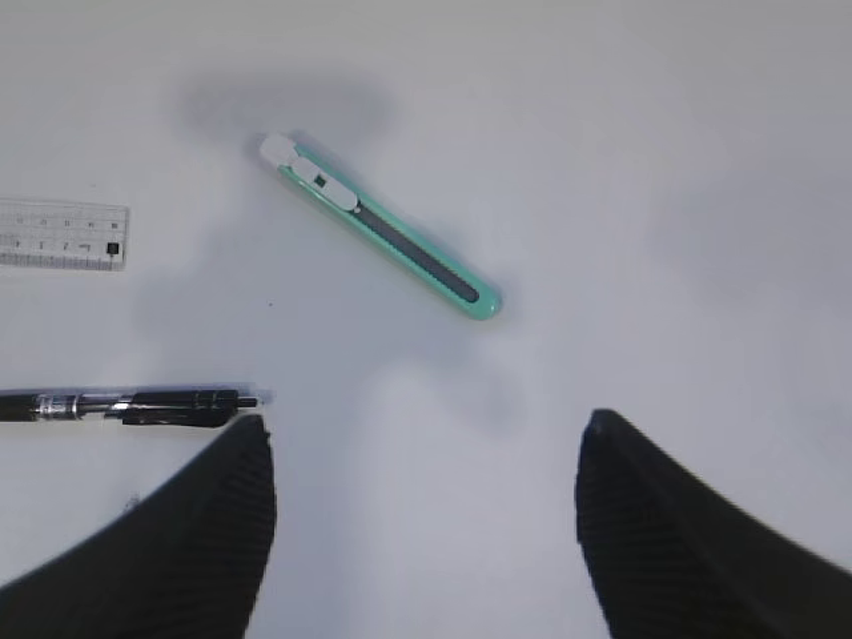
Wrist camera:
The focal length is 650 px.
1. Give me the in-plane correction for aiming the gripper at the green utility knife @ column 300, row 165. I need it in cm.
5.1 left / 0.5 up
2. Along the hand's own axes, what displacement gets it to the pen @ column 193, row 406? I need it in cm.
9.5 left / 8.6 down / 13.8 forward
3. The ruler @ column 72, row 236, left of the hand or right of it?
left
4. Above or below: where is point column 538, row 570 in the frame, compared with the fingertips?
below
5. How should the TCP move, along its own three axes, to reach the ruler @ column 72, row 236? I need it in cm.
15.5 left / 2.6 down / 18.7 forward
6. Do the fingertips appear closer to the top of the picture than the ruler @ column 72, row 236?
no
